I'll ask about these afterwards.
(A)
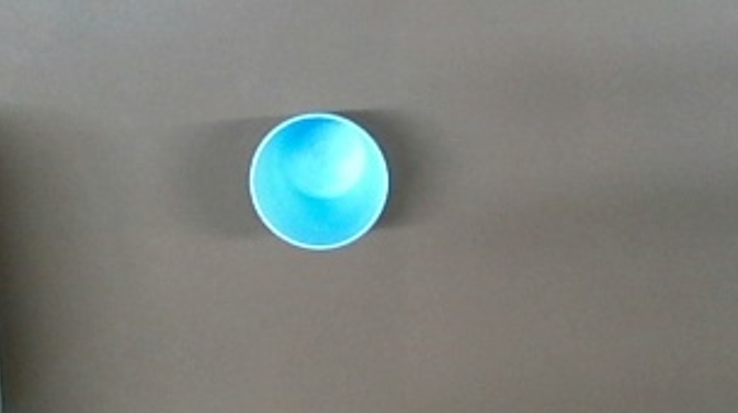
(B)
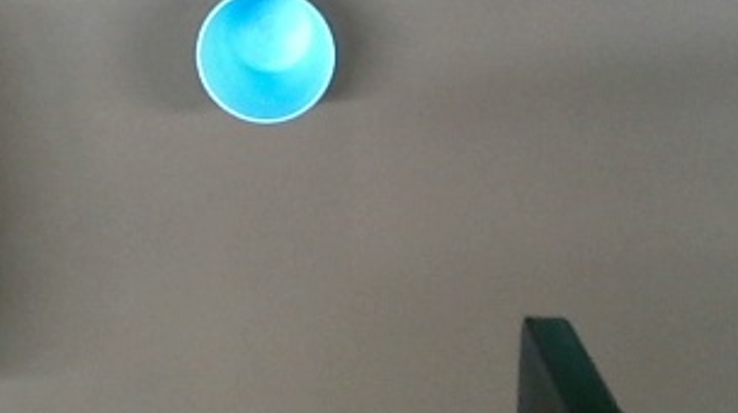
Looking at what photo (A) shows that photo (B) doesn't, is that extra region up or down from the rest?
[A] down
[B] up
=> B
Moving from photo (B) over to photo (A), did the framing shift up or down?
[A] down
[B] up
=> B
